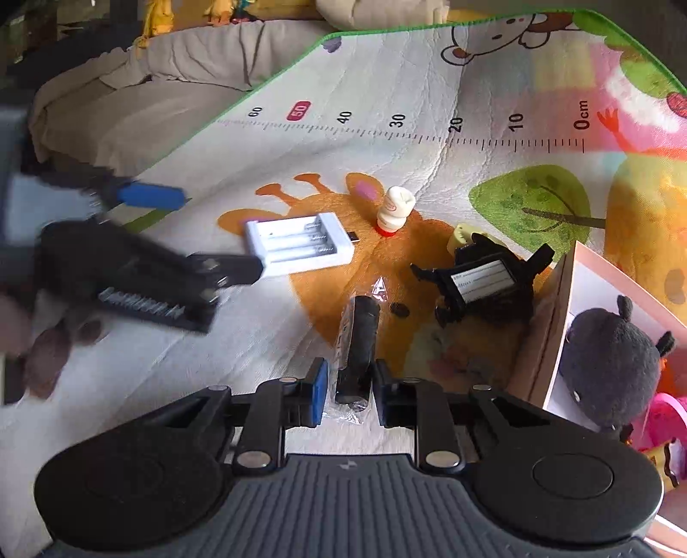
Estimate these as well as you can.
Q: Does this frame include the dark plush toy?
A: yes
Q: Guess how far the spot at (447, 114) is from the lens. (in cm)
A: about 44.4cm
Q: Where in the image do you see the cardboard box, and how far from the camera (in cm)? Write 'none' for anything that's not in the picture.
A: (558, 327), 15.2cm
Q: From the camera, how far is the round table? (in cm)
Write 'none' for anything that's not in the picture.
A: none
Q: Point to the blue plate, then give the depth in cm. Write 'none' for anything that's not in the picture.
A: none
